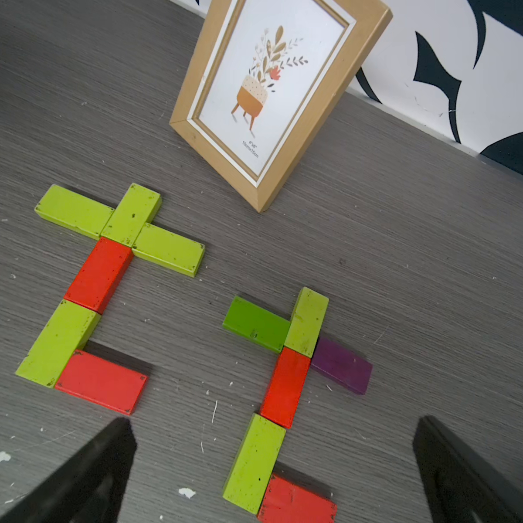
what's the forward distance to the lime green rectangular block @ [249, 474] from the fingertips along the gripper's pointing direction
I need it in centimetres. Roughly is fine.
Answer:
7 cm
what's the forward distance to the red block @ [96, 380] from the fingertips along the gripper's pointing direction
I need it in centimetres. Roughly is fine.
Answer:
10 cm
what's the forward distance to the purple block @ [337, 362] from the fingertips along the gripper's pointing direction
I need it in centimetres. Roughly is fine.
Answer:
15 cm
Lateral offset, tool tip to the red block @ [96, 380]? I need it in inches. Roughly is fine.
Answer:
Left 6 in
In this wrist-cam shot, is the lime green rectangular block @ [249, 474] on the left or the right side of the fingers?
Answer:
Left
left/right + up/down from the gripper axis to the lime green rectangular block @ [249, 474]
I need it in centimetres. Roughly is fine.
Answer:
Left 2 cm and down 15 cm
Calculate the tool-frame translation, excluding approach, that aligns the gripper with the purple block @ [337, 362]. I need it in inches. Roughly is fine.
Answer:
Right 2 in and down 5 in
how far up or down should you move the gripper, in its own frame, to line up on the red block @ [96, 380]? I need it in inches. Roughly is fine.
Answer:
Down 4 in
